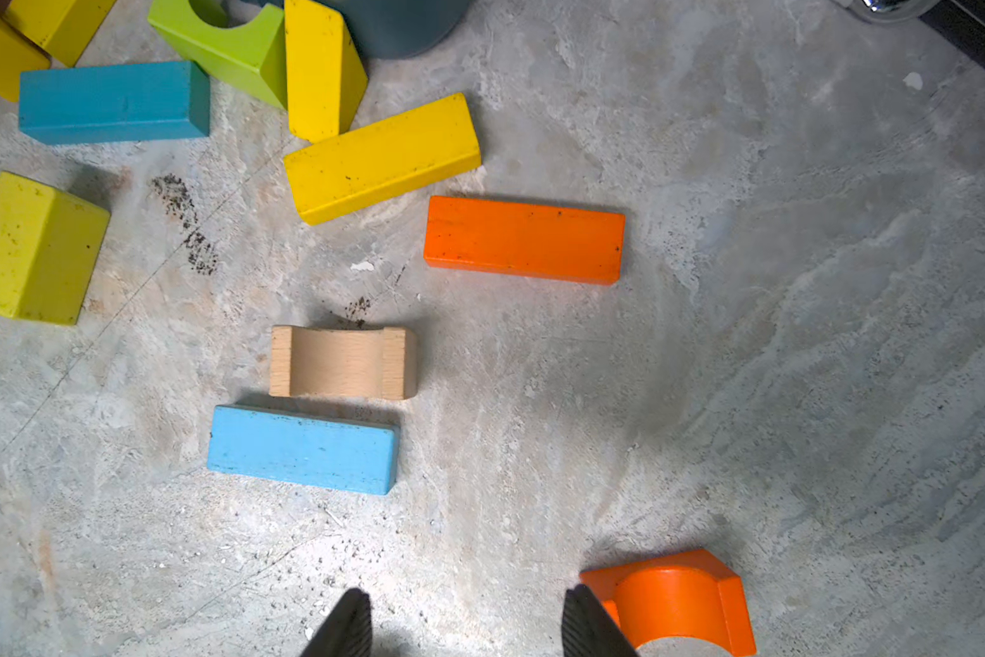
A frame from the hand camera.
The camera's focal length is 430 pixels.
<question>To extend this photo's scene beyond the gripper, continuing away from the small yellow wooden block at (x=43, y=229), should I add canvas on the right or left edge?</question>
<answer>Right.</answer>
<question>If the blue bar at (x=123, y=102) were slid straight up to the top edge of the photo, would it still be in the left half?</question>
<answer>Yes.</answer>
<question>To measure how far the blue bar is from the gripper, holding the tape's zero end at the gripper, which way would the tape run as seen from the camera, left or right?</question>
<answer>Left.</answer>
